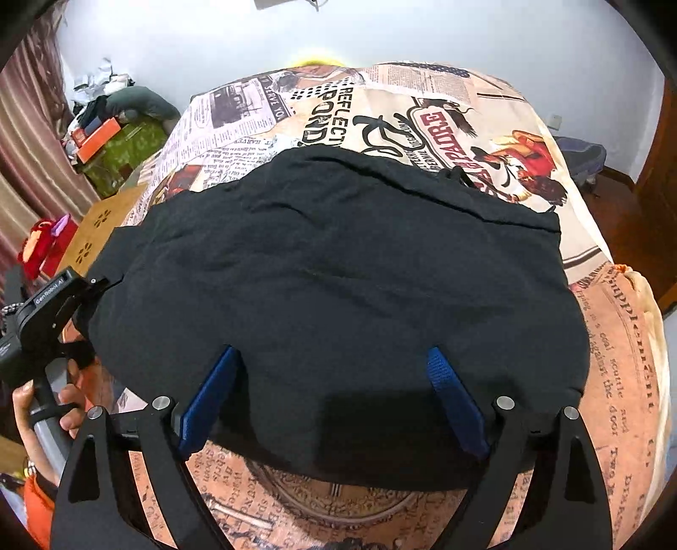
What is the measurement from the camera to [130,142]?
3.133ft

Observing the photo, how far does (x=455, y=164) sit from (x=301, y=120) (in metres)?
0.253

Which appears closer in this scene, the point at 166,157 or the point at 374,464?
the point at 374,464

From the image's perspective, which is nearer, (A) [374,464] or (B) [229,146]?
(A) [374,464]

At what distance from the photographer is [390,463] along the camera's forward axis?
10.1 cm

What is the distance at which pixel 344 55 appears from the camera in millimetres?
840

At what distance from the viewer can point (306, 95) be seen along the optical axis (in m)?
0.396

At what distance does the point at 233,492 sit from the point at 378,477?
0.323ft

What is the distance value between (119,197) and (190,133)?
0.473 metres

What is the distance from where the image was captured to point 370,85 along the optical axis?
345 millimetres

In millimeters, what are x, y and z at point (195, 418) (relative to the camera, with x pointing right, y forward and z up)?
(-45, 69, -46)

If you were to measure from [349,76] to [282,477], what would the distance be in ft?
1.814

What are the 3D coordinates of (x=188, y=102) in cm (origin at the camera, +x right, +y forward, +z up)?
(-80.9, 106.7, 100.8)

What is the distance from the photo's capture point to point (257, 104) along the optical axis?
398mm

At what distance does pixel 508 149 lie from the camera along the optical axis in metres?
0.288

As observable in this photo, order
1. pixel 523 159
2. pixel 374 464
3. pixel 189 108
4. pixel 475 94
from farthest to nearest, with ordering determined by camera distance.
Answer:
pixel 189 108
pixel 475 94
pixel 523 159
pixel 374 464

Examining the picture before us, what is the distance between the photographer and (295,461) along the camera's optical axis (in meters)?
0.109
